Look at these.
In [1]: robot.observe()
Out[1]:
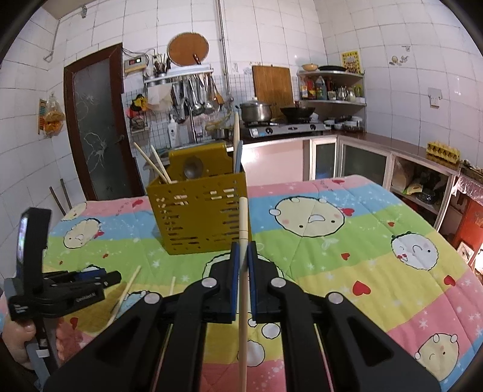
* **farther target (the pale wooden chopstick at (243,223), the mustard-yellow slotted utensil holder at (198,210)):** The mustard-yellow slotted utensil holder
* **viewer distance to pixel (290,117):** 1447 millimeters
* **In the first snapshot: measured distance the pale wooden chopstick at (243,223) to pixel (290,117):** 1545 millimeters
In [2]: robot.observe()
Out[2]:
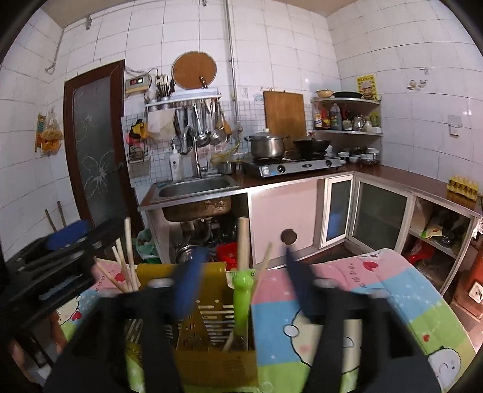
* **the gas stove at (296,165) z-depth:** 1182 millimeters
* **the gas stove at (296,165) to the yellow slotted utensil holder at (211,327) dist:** 1128 millimeters
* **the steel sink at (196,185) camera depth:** 1219 millimeters
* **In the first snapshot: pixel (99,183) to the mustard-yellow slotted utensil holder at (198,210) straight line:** 1718 millimeters
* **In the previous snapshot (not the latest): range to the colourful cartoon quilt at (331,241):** 278 millimeters
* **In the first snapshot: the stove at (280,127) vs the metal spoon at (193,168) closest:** The metal spoon
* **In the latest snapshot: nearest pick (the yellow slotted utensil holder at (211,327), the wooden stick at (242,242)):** The wooden stick
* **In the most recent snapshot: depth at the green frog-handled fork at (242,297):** 160 millimeters
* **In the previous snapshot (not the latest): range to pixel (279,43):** 1436 millimeters
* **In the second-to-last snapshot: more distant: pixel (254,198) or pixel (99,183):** Pixel (99,183)
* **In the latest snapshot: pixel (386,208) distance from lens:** 1043 millimeters
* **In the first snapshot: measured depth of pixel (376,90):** 1272 millimeters
